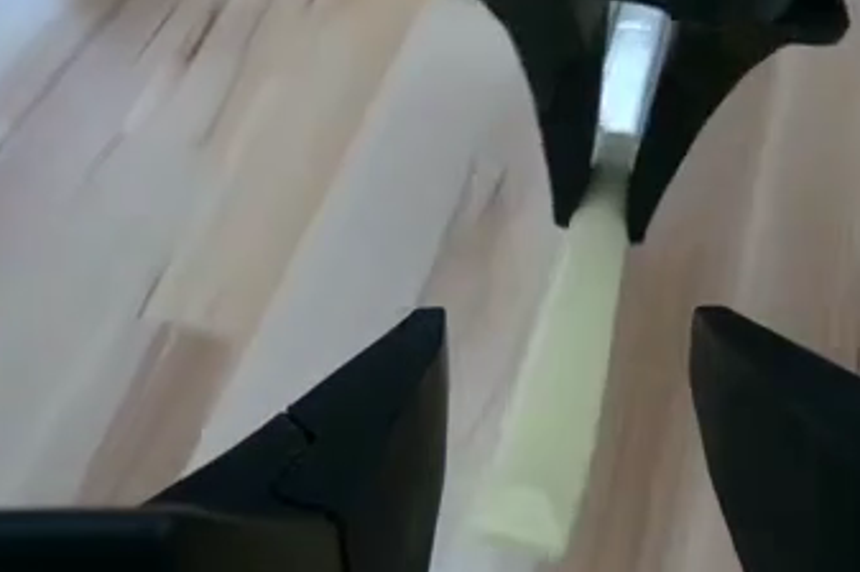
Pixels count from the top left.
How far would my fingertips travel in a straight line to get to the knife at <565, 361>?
The fingertips are 5.6cm from the knife at <565, 361>.
